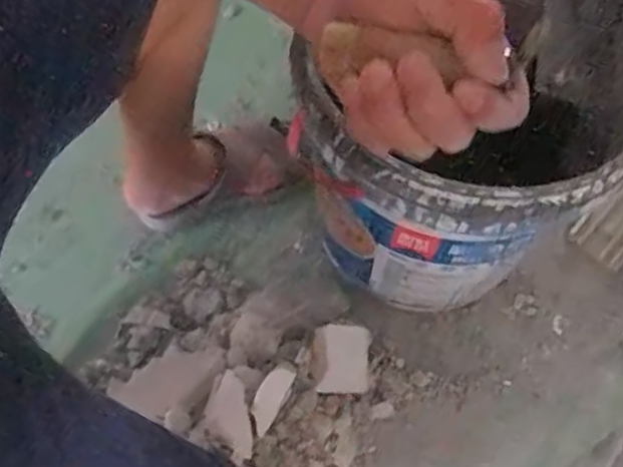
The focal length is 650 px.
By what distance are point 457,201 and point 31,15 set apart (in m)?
0.330

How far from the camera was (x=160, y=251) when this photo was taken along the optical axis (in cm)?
83.6

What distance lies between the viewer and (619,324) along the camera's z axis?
0.830 metres

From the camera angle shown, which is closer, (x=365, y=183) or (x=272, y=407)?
(x=365, y=183)

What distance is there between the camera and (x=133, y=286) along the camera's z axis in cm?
81.5

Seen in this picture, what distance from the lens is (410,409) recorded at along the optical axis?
0.764 m

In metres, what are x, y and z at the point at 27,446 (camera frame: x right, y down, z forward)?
(-0.205, 0.154, 0.472)

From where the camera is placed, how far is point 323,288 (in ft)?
2.713

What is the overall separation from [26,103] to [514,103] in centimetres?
34.2

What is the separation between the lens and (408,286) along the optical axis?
2.357ft

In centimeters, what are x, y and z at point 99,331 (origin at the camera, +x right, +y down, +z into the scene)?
(-25.5, 11.8, 78.7)

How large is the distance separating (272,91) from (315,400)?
44.8 cm

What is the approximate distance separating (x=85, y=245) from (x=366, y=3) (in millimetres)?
610

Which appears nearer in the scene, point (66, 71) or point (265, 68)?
point (66, 71)

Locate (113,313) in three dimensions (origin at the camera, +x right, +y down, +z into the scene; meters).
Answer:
(-0.242, 0.098, 0.798)

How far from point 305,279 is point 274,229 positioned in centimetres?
7.7

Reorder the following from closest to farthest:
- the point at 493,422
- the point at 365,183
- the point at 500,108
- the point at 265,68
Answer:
the point at 500,108, the point at 365,183, the point at 493,422, the point at 265,68

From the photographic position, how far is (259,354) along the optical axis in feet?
2.398

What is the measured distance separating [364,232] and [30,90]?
333 millimetres

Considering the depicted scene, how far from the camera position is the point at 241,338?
745 millimetres

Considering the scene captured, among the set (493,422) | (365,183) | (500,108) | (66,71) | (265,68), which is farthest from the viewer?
(265,68)

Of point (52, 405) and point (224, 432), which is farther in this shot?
point (224, 432)

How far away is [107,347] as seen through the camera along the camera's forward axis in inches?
30.44
